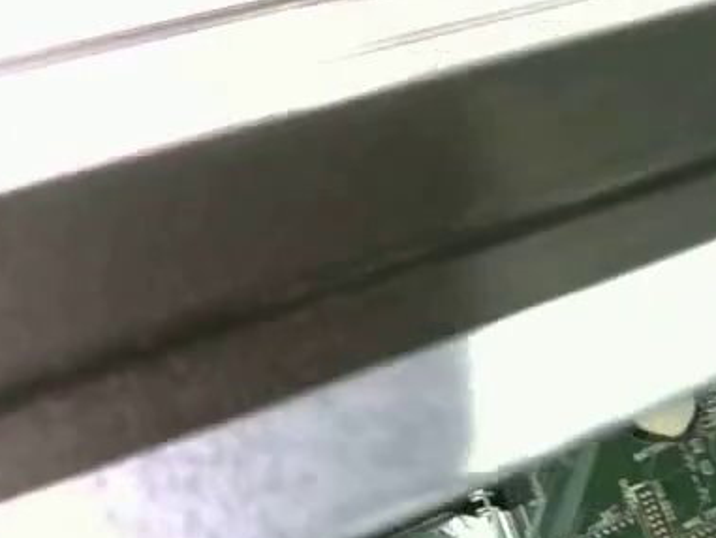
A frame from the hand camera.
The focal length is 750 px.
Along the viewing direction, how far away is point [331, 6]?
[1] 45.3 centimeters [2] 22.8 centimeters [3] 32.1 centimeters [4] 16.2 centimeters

[2] 22.8 centimeters

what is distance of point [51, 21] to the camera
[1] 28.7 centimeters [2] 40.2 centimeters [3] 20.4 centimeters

[3] 20.4 centimeters

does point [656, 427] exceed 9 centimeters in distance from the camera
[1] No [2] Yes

[2] Yes

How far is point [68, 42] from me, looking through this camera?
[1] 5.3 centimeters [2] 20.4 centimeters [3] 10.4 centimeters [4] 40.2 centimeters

[2] 20.4 centimeters

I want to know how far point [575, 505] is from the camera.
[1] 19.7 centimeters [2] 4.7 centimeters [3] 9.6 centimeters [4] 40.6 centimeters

[1] 19.7 centimeters

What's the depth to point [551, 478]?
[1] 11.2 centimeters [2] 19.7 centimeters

[2] 19.7 centimeters

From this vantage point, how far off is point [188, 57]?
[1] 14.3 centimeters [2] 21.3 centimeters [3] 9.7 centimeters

[2] 21.3 centimeters

